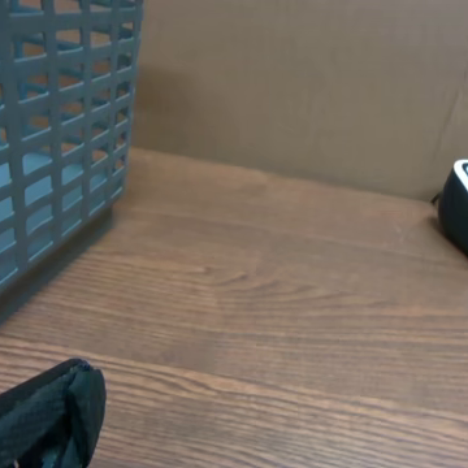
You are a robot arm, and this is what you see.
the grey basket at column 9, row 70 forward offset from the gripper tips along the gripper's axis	16.5 cm
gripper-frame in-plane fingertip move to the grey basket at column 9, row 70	15.2 cm left; 5.3 cm up
